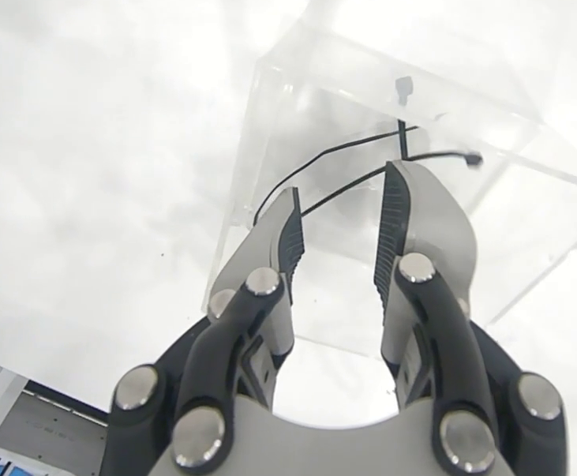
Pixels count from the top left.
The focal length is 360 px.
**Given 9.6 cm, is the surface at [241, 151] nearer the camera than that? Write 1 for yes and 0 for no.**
0

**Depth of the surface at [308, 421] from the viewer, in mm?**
I'd estimate 281 mm.

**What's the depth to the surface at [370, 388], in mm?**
Close to 239 mm.

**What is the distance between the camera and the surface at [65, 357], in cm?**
Close to 26.5 cm.

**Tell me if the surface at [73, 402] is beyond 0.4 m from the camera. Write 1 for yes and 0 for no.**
1

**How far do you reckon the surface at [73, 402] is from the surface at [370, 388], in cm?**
My estimate is 58.8 cm.

